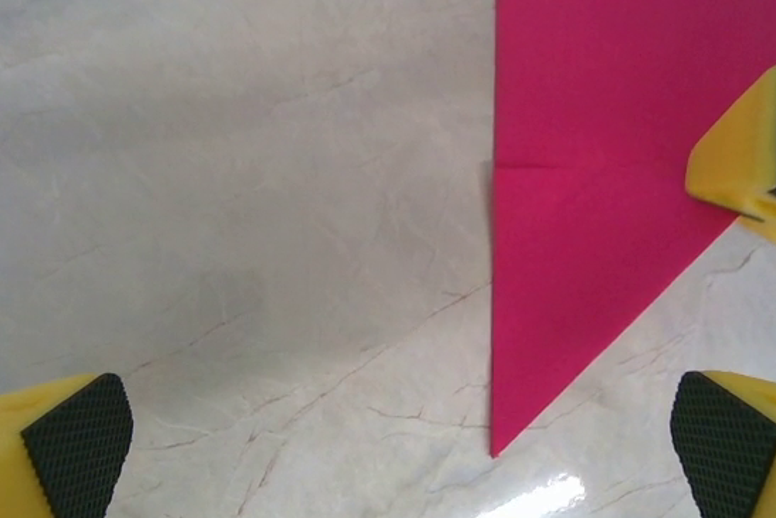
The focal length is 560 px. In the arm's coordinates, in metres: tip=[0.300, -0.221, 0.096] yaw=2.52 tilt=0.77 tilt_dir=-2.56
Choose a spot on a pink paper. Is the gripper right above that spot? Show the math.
Pink paper: at (644, 12)
Going straight down, the gripper lands at: (311, 373)
Error right in the picture ≈ 0.121 m
Error up in the picture ≈ 0.131 m
Picture right, in the arm's axes = (cos(yaw), sin(yaw)) = (cos(2.52), sin(2.52)) = (-0.813, 0.582)
Picture up, in the arm's axes = (-sin(yaw), cos(yaw)) = (-0.582, -0.813)
Move = error right × picture right + error up × picture up = 0.121 × (-0.813, 0.582) + 0.131 × (-0.582, -0.813) = (-0.175, -0.036) m
Goal = tip + move = (0.300, -0.221) + (-0.175, -0.036) = (0.125, -0.257) m
Length of the move = √((-0.175)² + (-0.036)²) = 0.179 m
Lined up (within 0.02 m)? 0.179 ≥ 0.02, so no
